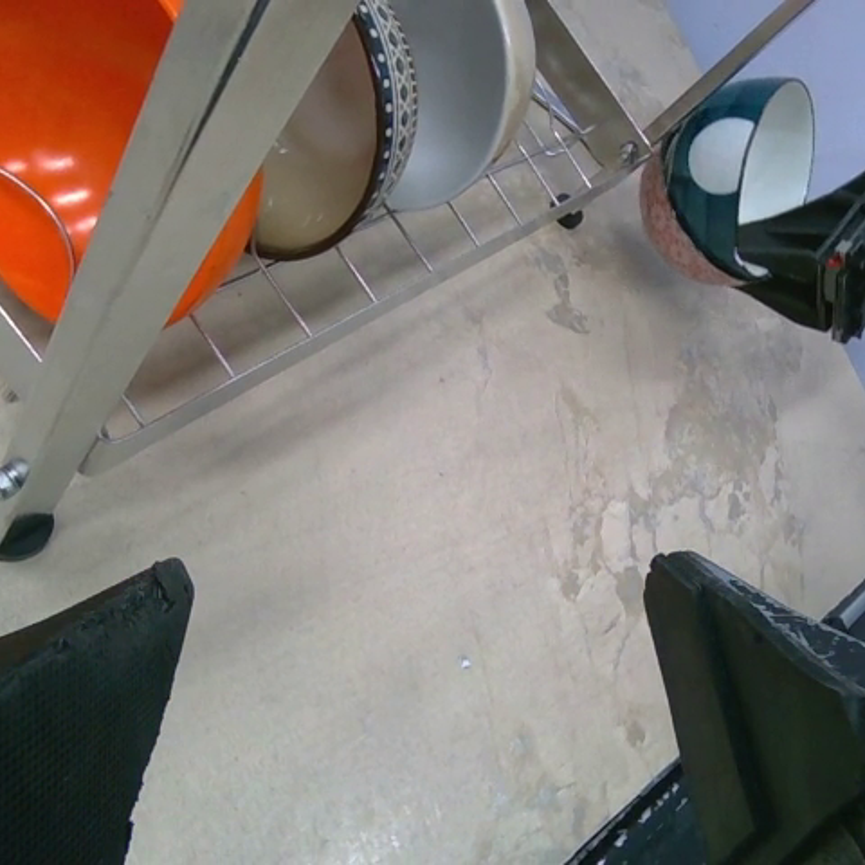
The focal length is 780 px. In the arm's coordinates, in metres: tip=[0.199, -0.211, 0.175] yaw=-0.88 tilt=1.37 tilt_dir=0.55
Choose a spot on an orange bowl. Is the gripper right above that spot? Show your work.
Orange bowl: at (38, 63)
Where the gripper would land: (169, 696)
Gap right in the picture ≈ -0.095 m
Gap up in the picture ≈ 0.161 m
Picture right, in the arm's axes = (cos(yaw), sin(yaw)) = (cos(-0.88), sin(-0.88)) = (0.637, -0.771)
Picture up, in the arm's axes = (-sin(yaw), cos(yaw)) = (0.771, 0.637)
Move = gap right × picture right + gap up × picture up = -0.095 × (0.637, -0.771) + 0.161 × (0.771, 0.637) = (0.064, 0.176) m
New position = tip + move = (0.199, -0.211) + (0.064, 0.176) = (0.263, -0.035) m
Distance to move = √(0.064² + 0.176²) = 0.187 m
Lined up (within 0.02 m)? 0.187 ≥ 0.02, so no
